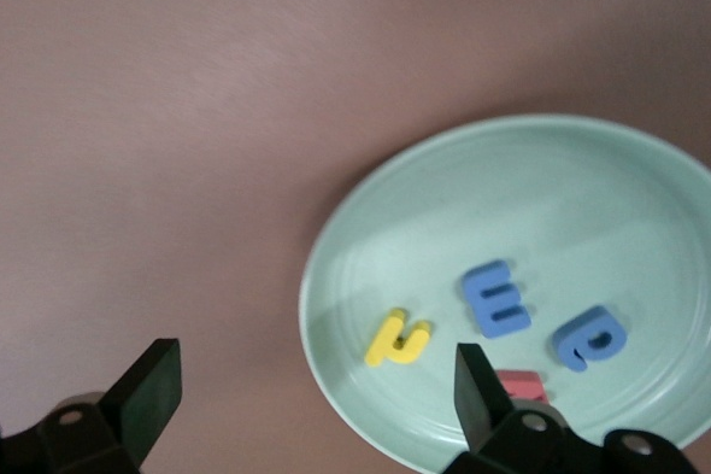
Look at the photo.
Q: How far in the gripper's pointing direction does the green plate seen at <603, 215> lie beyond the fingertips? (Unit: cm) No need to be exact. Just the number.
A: 5
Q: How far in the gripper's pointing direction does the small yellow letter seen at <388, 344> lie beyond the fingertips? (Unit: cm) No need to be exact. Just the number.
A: 7
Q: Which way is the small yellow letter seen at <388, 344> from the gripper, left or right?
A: right
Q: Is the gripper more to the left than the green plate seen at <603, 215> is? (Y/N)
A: Y.
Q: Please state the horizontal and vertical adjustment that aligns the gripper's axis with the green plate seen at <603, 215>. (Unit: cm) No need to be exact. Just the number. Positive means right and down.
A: 12, -5
